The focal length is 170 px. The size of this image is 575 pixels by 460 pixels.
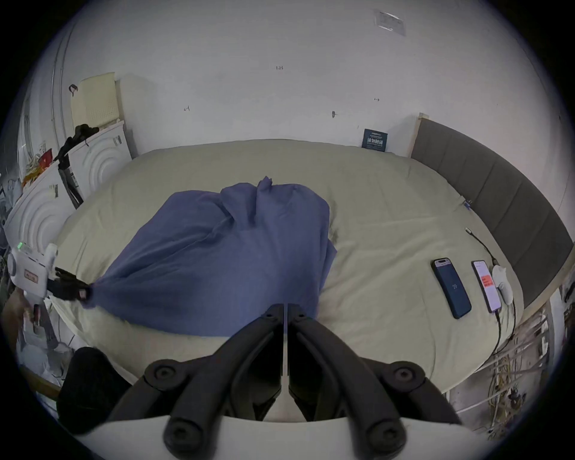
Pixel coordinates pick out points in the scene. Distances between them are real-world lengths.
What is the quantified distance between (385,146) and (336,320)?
3.915 feet

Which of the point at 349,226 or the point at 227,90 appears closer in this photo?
the point at 349,226

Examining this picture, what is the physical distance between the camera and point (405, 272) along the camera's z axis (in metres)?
0.282

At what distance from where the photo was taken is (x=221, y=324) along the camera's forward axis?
0.697 feet

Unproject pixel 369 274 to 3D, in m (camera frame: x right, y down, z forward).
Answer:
(0.151, 0.081, 0.284)

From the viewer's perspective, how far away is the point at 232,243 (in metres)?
0.313

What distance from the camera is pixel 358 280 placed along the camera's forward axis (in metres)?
0.275

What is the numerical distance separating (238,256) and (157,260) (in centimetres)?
17.7

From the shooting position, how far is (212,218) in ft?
1.181

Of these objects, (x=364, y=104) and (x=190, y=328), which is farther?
(x=364, y=104)

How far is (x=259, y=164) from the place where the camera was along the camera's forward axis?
0.612 m

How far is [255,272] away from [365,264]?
20.4cm

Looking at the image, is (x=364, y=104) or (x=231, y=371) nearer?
(x=231, y=371)

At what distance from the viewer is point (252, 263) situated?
0.926 feet

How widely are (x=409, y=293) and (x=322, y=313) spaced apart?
175 millimetres

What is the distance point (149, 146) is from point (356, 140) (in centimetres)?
161.4

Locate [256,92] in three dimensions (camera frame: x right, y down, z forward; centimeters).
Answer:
(-18.8, -83.5, 79.5)

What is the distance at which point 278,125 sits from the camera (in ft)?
3.080

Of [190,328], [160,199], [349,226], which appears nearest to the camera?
[190,328]

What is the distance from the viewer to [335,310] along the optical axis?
23.9 centimetres

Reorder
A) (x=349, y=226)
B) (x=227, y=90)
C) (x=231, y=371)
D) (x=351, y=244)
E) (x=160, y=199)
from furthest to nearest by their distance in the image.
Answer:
(x=227, y=90)
(x=160, y=199)
(x=349, y=226)
(x=351, y=244)
(x=231, y=371)

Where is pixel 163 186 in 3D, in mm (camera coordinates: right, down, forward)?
(-453, -162, 504)

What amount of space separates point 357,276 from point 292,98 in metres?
1.032
